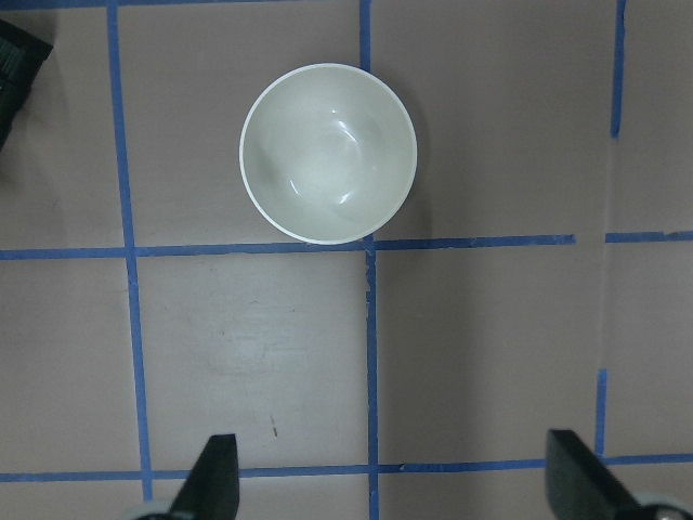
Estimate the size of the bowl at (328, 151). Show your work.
Real size ≈ 15.0 cm
Opposite edges: (328, 64), (328, 244)
Size in pixels = 244 - 64 = 180 px
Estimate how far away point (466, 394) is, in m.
0.52
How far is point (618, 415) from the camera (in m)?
0.53
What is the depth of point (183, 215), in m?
0.49
